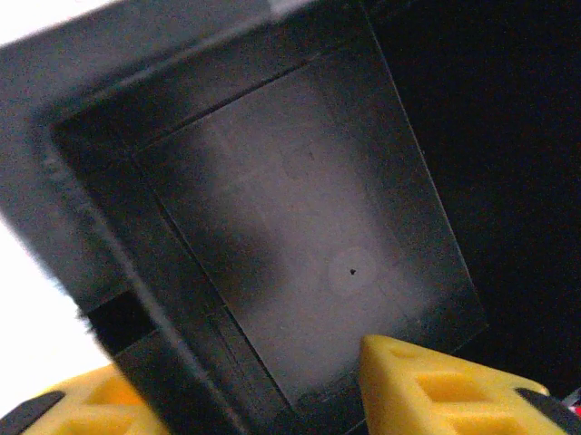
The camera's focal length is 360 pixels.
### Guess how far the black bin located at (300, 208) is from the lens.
13.6 centimeters

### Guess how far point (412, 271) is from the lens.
15.4 centimeters

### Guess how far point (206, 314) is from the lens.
12.9 centimeters

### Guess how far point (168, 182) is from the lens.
12.0 centimeters

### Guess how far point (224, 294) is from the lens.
13.1 centimeters

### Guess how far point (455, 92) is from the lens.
11.5 centimeters

